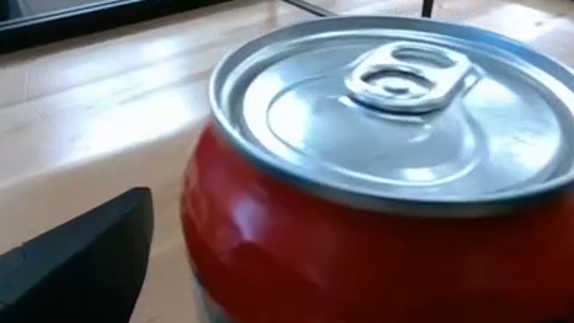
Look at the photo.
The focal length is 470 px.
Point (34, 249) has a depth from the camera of 3.0 inches.
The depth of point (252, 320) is 2.5 inches.
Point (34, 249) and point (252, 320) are 1.5 inches apart.
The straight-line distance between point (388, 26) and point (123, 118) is 9.6 inches.
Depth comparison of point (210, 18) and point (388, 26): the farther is point (210, 18).
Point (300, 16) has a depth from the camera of 17.3 inches.
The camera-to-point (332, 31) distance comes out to 3.3 inches.
